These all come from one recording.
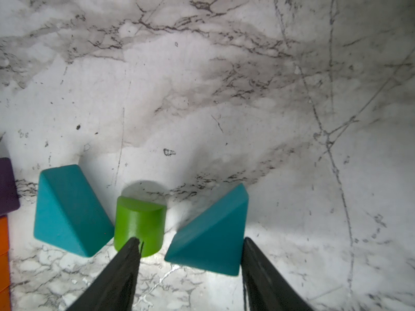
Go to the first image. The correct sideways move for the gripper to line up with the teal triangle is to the left.
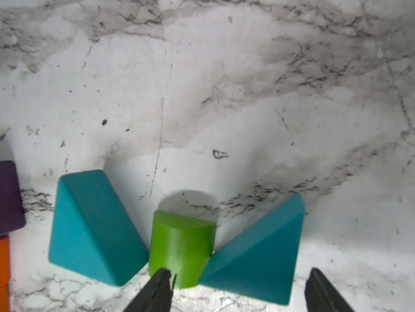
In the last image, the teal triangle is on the left.
